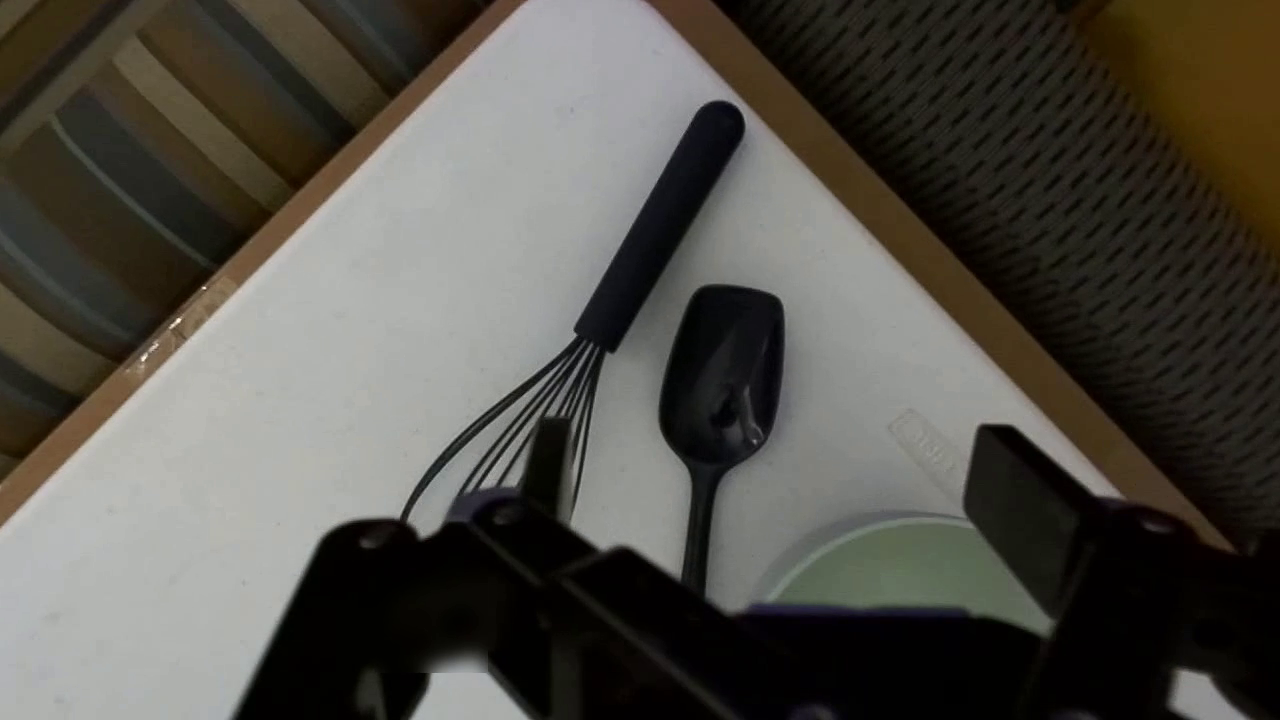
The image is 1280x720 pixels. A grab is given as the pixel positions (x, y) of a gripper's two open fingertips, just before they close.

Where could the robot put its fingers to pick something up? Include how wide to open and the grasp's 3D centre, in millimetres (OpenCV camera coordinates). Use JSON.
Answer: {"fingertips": [[645, 388], [780, 413]], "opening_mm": 63, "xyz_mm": [33, 17, 337]}

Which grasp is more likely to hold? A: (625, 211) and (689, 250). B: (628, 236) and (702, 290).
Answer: A

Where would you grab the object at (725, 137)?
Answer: [[583, 224], [731, 242]]

